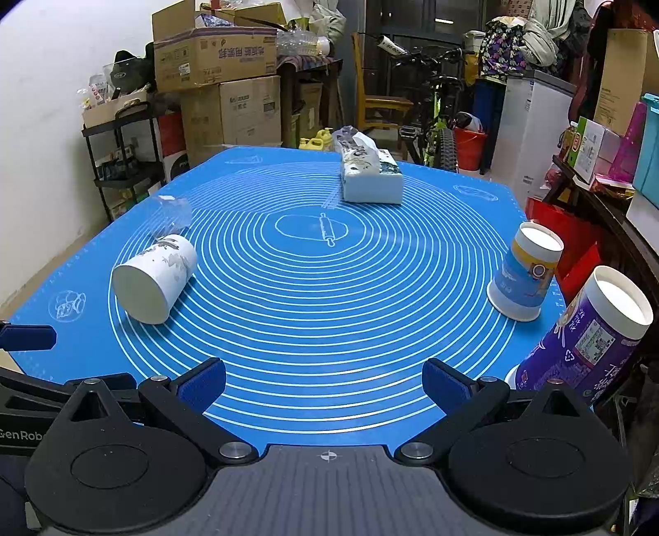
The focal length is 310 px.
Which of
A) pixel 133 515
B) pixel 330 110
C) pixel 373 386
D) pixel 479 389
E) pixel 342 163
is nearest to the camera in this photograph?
pixel 133 515

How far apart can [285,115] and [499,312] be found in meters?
1.353

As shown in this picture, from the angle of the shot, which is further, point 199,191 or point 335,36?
point 335,36

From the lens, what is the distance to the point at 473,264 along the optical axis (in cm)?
33.7

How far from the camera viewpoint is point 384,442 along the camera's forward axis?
0.608ft

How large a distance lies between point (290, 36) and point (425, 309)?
1.421 meters

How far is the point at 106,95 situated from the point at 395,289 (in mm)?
1284

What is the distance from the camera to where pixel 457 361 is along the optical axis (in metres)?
0.235

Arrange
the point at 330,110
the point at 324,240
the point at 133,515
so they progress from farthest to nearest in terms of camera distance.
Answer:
the point at 330,110
the point at 324,240
the point at 133,515

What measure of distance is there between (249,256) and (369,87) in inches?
108.88

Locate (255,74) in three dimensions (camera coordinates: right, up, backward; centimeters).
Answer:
(-29.5, 85.5, -98.2)

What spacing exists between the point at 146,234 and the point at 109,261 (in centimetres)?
6.9

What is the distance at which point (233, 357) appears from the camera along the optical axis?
235 millimetres

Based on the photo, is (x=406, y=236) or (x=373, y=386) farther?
(x=406, y=236)

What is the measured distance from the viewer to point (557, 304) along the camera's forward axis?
0.938ft

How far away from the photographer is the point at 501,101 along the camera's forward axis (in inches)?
59.52

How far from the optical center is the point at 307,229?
38.3 centimetres

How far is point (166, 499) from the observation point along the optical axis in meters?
0.038

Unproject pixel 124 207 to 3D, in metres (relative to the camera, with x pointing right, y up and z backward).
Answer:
(-0.886, 0.355, -1.083)

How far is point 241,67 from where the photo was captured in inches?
35.43

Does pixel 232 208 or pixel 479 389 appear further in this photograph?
pixel 232 208

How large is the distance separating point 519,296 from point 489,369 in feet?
0.272

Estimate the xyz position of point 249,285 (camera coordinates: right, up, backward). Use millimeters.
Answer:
(-80, 4, -301)
